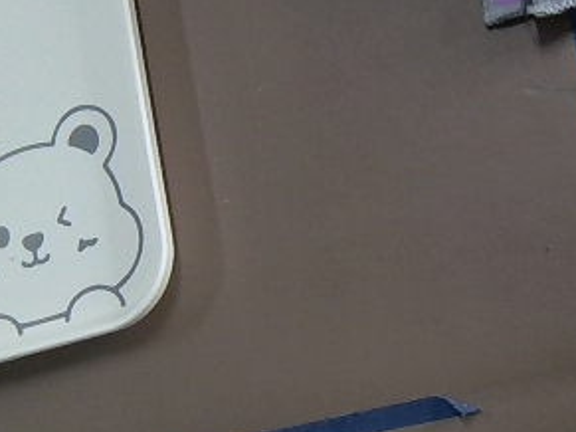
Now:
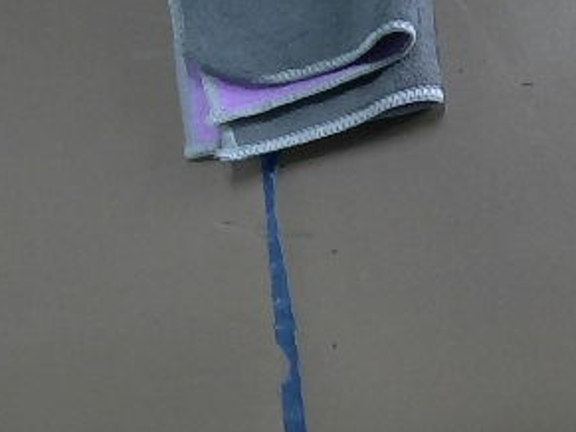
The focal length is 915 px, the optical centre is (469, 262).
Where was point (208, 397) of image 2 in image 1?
[541, 274]
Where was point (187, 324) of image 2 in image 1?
[506, 199]
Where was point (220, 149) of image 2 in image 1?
[532, 6]
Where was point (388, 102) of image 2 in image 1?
out of view
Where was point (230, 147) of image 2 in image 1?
[543, 2]
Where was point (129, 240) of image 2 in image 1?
[431, 119]
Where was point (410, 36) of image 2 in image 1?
out of view
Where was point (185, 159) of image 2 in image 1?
[484, 26]
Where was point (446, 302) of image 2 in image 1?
out of view
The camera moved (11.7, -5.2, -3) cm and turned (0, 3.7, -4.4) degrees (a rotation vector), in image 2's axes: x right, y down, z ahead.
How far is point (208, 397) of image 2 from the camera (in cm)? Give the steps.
Match in image 1: (541, 274)
Lens distortion: small
Corrected for the turn = (541, 274) rotated by (0, -3.7, 4.4) degrees = (481, 277)
Disparity in x = 481 - 208 = 273 px
Pixels from centre = 481 - 469 = 12 px
Depth = (focal length * move right - pixels from centre * move ahead) / disparity = (915 * 11.7 - 12 * (-3)) / 273 = (10705.5 - (-36)) / 273 = 10741.5 / 273 = 39.3 cm
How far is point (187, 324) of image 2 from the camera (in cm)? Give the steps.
Match in image 1: (506, 199)
Lens distortion: small
Corrected for the turn = (506, 199) rotated by (0, -3.7, 4.4) degrees = (452, 200)
Disparity in x = 452 - 187 = 265 px
Pixels from centre = 452 - 469 = -17 px
Depth = (focal length * move right - pixels from centre * move ahead) / disparity = (915 * 11.7 - (-17) * (-3)) / 265 = (10705.5 - 51) / 265 = 10654.5 / 265 = 40.2 cm
